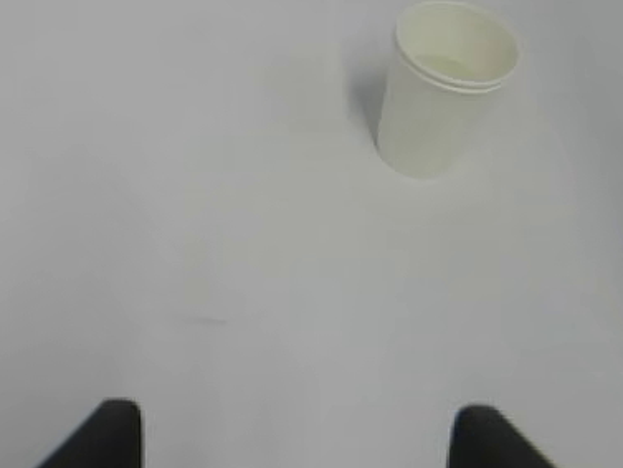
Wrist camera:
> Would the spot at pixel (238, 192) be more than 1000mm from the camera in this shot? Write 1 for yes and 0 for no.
0
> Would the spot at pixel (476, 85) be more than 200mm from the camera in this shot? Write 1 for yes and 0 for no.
1
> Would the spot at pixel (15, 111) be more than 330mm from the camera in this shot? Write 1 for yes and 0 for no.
1
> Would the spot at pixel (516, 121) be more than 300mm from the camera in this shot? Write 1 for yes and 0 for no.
1
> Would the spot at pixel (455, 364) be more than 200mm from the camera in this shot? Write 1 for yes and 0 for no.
1
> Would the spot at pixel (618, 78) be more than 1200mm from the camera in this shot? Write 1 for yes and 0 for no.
0
